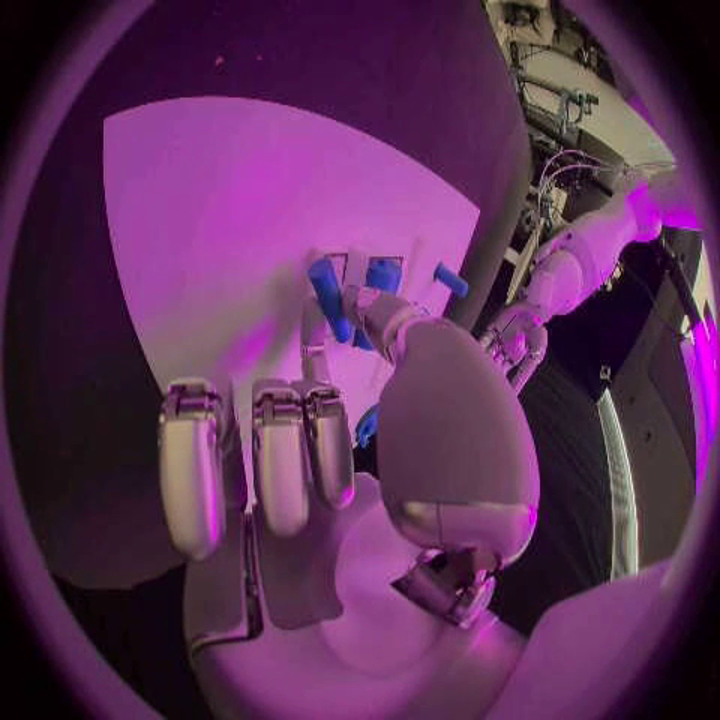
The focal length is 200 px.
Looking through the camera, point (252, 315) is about 121 millimetres away.
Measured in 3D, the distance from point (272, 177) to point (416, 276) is 185 millimetres.
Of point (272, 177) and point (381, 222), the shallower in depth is point (272, 177).
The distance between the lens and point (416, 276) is 229 millimetres.
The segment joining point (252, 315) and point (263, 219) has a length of 49 millimetres.
